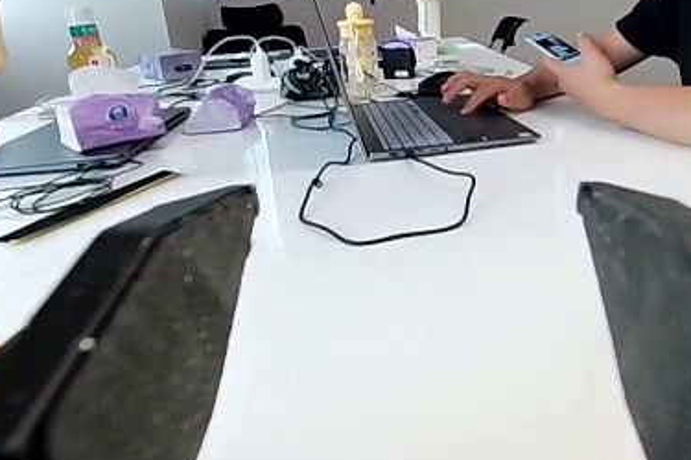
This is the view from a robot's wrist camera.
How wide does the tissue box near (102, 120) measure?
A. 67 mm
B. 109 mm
A.
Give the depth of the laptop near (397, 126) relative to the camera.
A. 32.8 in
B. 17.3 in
A.
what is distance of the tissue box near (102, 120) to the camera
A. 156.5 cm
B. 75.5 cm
B.
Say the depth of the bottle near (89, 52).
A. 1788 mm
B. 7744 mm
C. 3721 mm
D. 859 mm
D.
